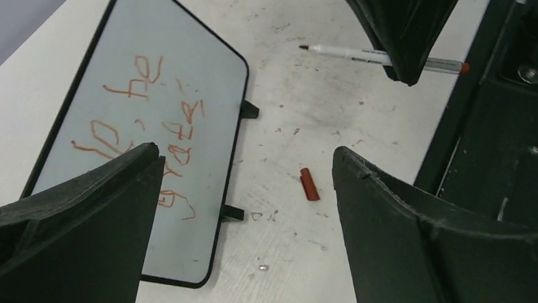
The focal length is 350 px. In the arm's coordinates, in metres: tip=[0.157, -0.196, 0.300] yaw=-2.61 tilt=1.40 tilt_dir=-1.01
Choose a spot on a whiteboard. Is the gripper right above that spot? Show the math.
Whiteboard: at (156, 91)
Where the gripper would land: (292, 252)
Offset right in the picture ~ -0.128 m
Offset up in the picture ~ 0.141 m
Picture right, in the arm's axes = (cos(yaw), sin(yaw)) = (cos(-2.61), sin(-2.61)) = (-0.862, -0.507)
Picture up, in the arm's axes = (-sin(yaw), cos(yaw)) = (0.507, -0.862)
Move = offset right * picture right + offset up * picture up = -0.128 * (-0.862, -0.507) + 0.141 * (0.507, -0.862) = (0.182, -0.057) m
New position = tip + move = (0.157, -0.196) + (0.182, -0.057) = (0.339, -0.253) m
Distance to move = sqrt(0.182**2 + (-0.057)**2) = 0.191 m
Lined up (within 0.02 m)? 0.191 >= 0.02, so no
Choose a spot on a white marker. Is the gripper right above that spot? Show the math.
White marker: at (444, 66)
Where the gripper would land: (292, 252)
Offset right in the picture ~ 0.135 m
Offset up in the picture ~ 0.106 m
Picture right, in the arm's axes = (cos(yaw), sin(yaw)) = (cos(-2.61), sin(-2.61)) = (-0.862, -0.507)
Picture up, in the arm's axes = (-sin(yaw), cos(yaw)) = (0.507, -0.862)
Move = offset right * picture right + offset up * picture up = 0.135 * (-0.862, -0.507) + 0.106 * (0.507, -0.862) = (-0.063, -0.160) m
New position = tip + move = (0.157, -0.196) + (-0.063, -0.160) = (0.094, -0.356) m
Distance to move = sqrt((-0.063)**2 + (-0.160)**2) = 0.172 m
Lined up (within 0.02 m)? 0.172 >= 0.02, so no
